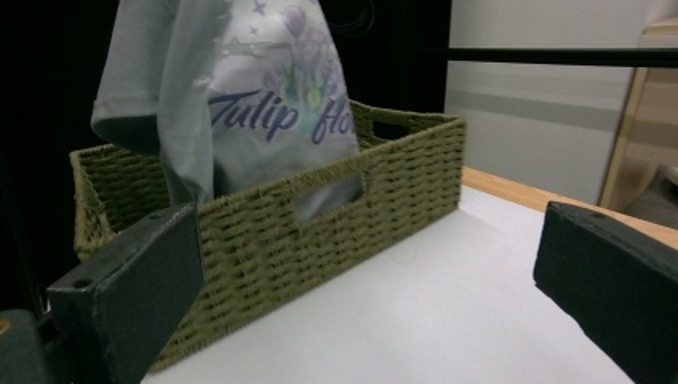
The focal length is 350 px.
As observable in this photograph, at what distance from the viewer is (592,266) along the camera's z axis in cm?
7.8

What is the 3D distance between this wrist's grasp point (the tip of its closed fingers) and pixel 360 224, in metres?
0.236

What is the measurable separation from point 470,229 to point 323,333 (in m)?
0.213

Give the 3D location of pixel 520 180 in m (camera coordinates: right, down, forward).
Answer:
(0.799, -0.051, 1.519)

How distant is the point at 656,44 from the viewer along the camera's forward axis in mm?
1032

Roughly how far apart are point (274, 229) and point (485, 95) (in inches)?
58.41

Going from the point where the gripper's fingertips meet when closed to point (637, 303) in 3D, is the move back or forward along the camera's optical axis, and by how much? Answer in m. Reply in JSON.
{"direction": "back", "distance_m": 0.044}

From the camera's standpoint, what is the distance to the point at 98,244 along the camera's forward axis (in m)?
0.218

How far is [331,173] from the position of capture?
0.304 metres

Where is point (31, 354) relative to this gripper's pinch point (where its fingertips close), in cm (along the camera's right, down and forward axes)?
(-5.1, 1.6, -6.5)

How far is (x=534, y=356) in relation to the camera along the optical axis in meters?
0.250

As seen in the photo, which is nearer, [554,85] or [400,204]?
[400,204]

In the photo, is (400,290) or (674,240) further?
(674,240)

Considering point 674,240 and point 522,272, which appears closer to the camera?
point 522,272

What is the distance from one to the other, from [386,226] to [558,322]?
0.171m

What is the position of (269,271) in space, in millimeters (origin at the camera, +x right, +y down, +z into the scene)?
(-59, 68, 298)

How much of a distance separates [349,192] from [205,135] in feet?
0.453

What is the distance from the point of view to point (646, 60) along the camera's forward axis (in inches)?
33.45

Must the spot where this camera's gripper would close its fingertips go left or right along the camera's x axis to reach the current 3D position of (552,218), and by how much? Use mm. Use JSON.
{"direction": "right", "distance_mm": 46}

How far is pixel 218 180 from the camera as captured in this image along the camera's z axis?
273 millimetres

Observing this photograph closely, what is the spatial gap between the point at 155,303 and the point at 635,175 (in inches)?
72.72

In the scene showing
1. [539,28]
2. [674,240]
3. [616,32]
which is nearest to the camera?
[674,240]

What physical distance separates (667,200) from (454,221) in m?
1.733

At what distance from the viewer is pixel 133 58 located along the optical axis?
0.251 m

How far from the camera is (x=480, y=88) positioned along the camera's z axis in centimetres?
152.6

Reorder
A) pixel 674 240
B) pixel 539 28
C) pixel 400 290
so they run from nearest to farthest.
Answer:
1. pixel 400 290
2. pixel 674 240
3. pixel 539 28

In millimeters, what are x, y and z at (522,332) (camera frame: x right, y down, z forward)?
(143, 109, 269)
